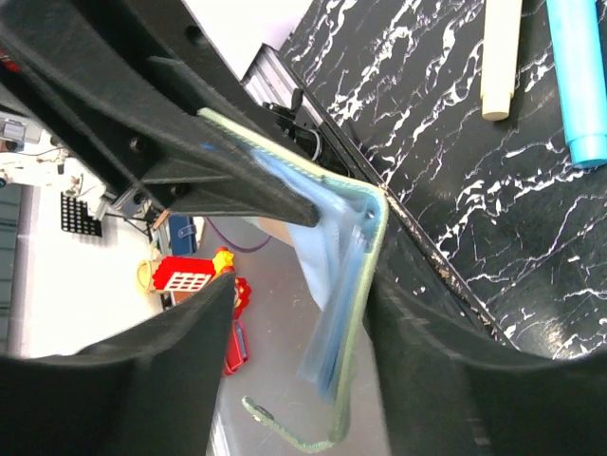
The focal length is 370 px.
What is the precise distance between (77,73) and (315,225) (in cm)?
9.6

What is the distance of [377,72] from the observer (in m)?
0.527

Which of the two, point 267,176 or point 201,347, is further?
point 267,176

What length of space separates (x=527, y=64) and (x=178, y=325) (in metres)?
0.434

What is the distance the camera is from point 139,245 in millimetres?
2968

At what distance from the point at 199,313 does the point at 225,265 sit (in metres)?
0.632

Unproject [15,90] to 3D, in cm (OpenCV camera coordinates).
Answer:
(-10.6, -5.2, 13.5)

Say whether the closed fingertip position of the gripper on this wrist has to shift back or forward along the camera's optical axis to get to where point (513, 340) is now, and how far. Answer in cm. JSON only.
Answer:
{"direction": "forward", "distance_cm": 20.1}

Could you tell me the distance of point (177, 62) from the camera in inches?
5.44

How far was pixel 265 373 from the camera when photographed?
24.17 inches

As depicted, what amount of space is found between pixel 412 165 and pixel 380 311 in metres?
0.373

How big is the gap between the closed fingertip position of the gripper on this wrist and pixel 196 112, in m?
0.082

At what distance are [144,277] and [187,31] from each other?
2866 millimetres

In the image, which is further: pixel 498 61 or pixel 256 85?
pixel 256 85

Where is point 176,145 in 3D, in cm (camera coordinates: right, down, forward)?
(-4.7, -3.1, 13.6)

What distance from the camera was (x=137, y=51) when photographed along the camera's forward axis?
0.480 ft

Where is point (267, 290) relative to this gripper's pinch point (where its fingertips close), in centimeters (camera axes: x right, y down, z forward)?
(-6.0, 8.0, 49.1)

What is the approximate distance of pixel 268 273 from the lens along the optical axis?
0.645 metres

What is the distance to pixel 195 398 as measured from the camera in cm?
9.3

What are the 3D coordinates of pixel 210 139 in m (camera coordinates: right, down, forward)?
(-0.035, -0.034, 0.137)

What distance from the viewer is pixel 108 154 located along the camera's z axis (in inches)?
5.98

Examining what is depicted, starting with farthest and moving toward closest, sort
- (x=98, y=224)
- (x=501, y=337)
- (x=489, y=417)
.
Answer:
(x=98, y=224) → (x=501, y=337) → (x=489, y=417)

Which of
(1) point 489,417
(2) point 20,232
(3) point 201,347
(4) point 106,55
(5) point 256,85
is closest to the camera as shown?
(1) point 489,417

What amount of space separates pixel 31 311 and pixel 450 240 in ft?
8.120

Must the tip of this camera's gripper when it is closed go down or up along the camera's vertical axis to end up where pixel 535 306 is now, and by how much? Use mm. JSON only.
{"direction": "down", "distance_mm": 49}

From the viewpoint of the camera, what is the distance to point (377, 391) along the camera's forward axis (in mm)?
450

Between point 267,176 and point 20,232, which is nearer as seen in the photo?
point 267,176
